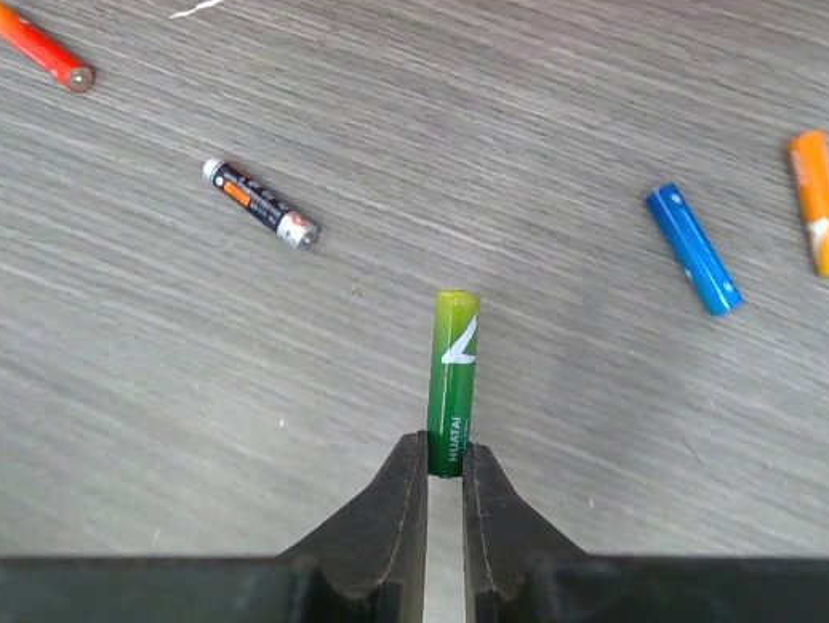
Depth estimate for the blue battery at column 698, row 258, please. No need to be exact.
19 cm
Which one is deeper in the image, the green battery at column 456, row 327 or the orange battery at column 808, row 151?
the orange battery
Need to know how long the green battery at column 456, row 327 is before moving on. No need to be exact.
4 cm
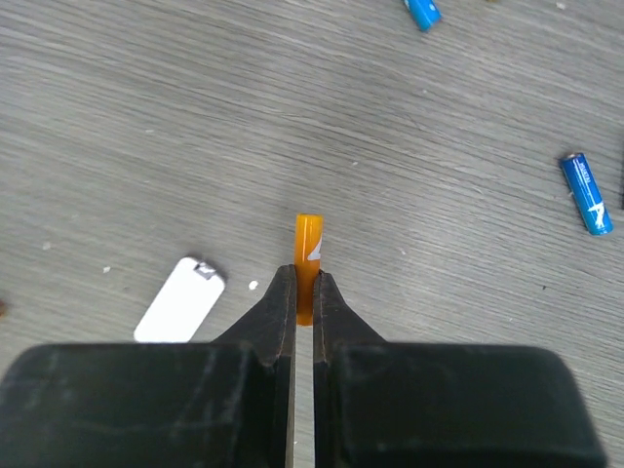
Depth estimate for the orange battery at column 308, row 229, please. No need to be exact.
14 cm
Need to know how long the blue battery at column 575, row 166 is before moving on. No need to be exact.
4 cm
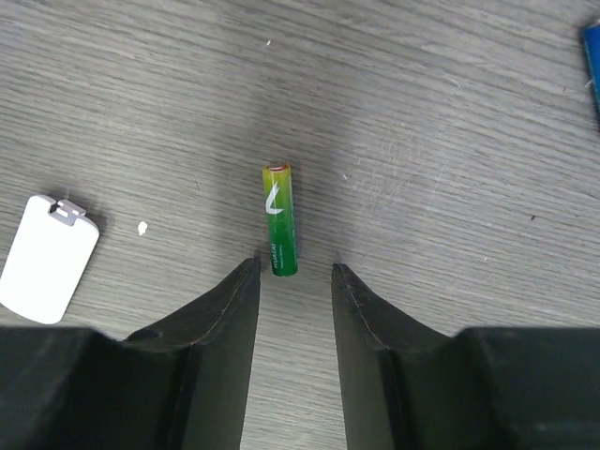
Depth estimate for the green battery, please. No need to be exact.
13 cm
